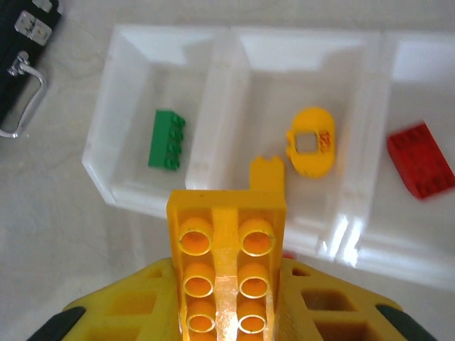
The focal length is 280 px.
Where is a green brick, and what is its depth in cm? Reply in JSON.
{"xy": [168, 140], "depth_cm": 29.6}
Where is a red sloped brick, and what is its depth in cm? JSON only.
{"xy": [419, 160], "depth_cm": 24.0}
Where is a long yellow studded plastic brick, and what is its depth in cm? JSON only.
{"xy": [227, 241], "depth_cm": 7.8}
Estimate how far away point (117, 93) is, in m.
0.28
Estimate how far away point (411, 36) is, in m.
0.20
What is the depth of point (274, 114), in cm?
29.8
